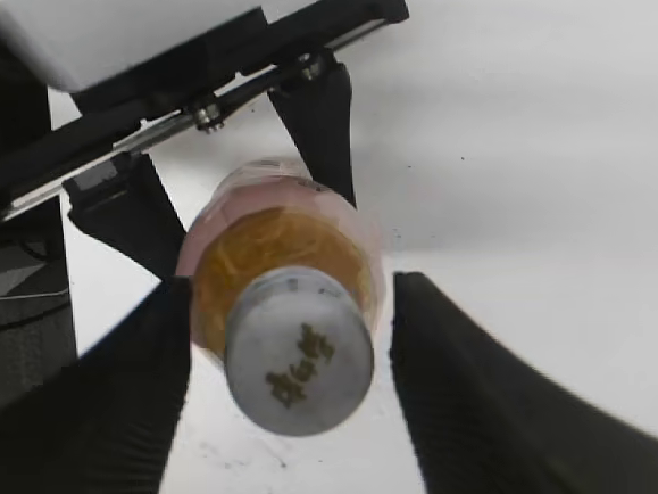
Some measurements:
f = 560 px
### I want to know the distance between the gripper fingertips and the amber shoulder @ <264, 249>.
around 2.5 cm

### What's the distance to the pale grey cap @ <298, 352> from the camera position?
around 10.7 cm

